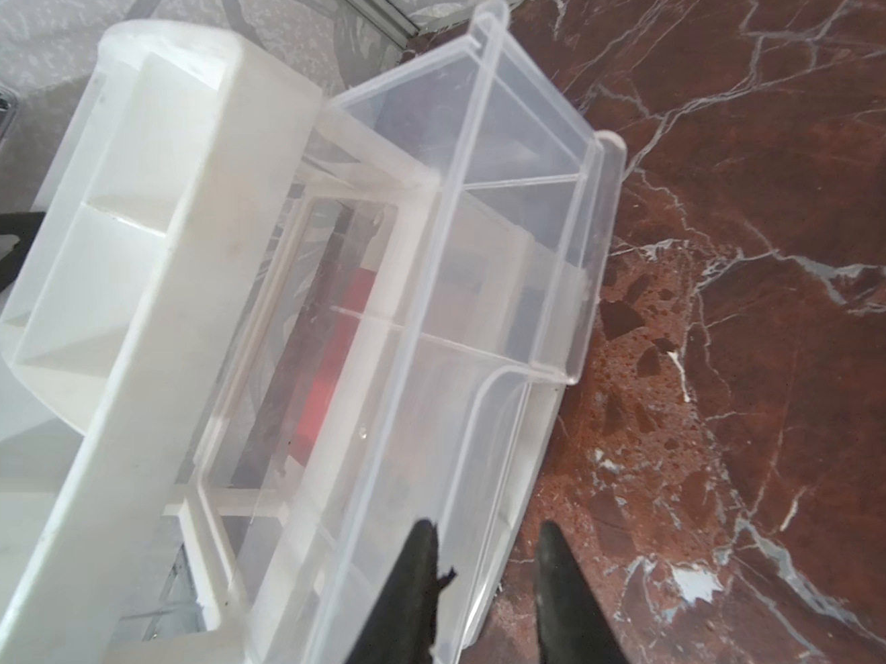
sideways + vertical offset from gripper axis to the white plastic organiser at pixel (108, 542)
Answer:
0.120 meters left and 0.046 meters down
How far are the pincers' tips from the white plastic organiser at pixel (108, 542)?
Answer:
0.132 meters
